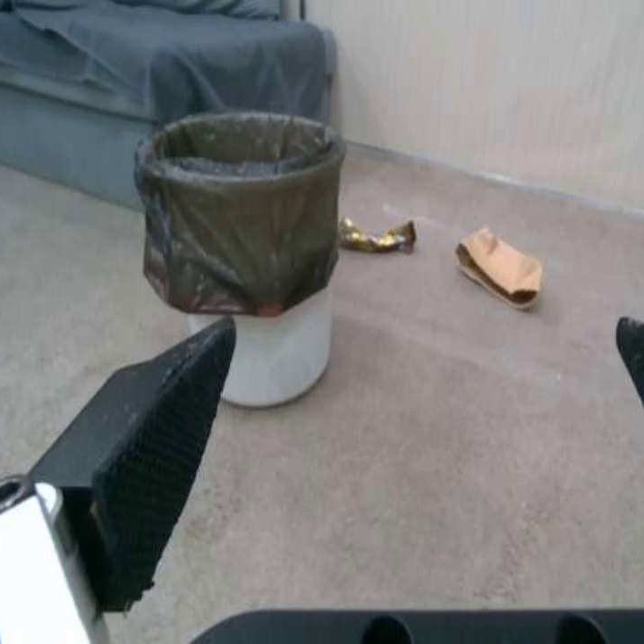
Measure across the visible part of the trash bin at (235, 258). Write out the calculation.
Real size ≈ 20.3 cm
Edge pixels: (145, 252), (334, 265)
Apparent size = √((334 - 145)² + (265 - 252)²) = 189 px
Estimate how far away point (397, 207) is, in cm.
119.3
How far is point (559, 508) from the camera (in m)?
0.485
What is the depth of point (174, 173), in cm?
41.5
